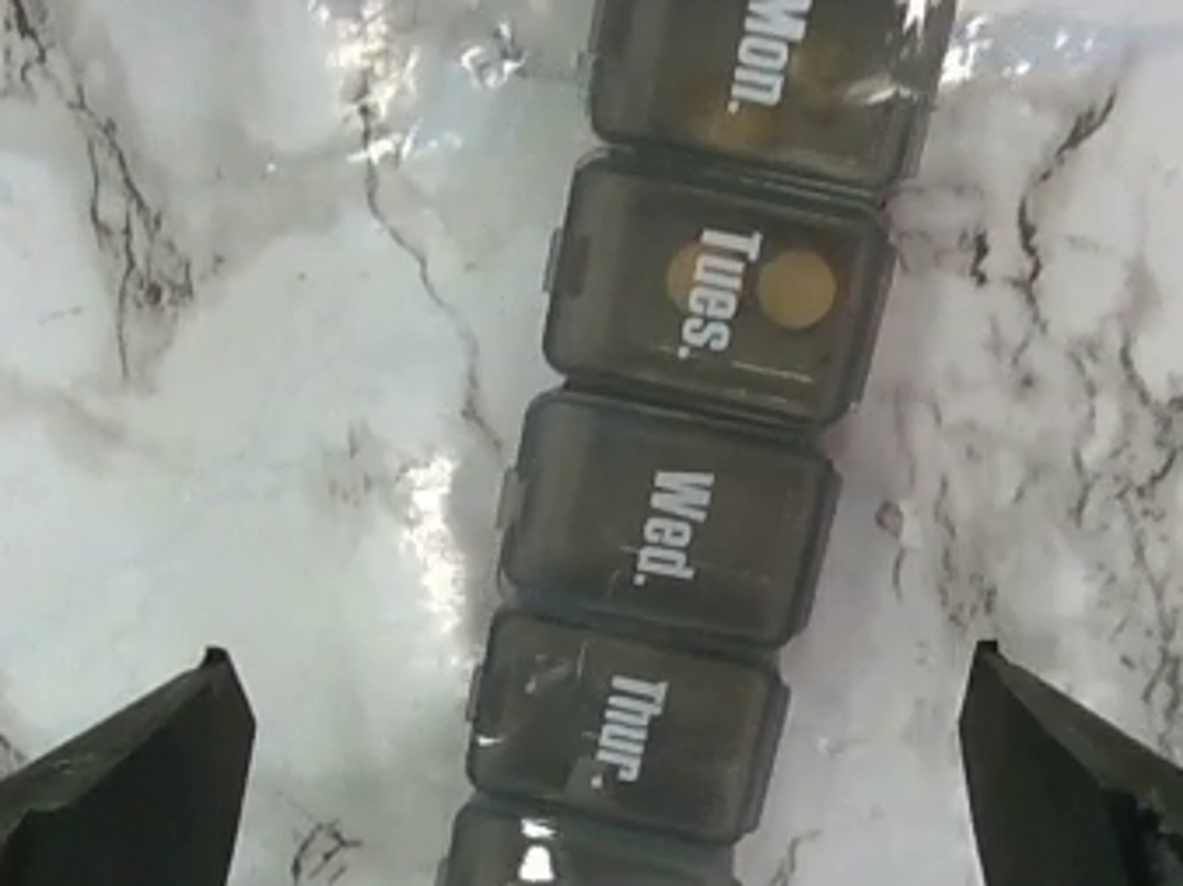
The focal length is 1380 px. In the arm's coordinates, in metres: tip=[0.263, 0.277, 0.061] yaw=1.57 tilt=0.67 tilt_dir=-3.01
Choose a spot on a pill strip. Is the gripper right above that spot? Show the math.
Pill strip: at (656, 527)
Going straight down, the gripper lands at: (630, 635)
Offset right in the image: about 0.004 m
Offset up in the image: about 0.014 m
Image right, in the arm's axes = (cos(yaw), sin(yaw)) = (cos(1.57), sin(1.57)) = (0.001, 1.000)
Image up, in the arm's axes = (-sin(yaw), cos(yaw)) = (-1.000, 0.001)
Move = offset right * image right + offset up * image up = 0.004 * (0.001, 1.000) + 0.014 * (-1.000, 0.001) = (-0.014, 0.004) m
New position = tip + move = (0.263, 0.277) + (-0.014, 0.004) = (0.249, 0.281) m
Length of the move = sqrt((-0.014)^2 + 0.004^2) = 0.015 m
Lined up (within 0.02 m)? 0.015 < 0.02, so yes
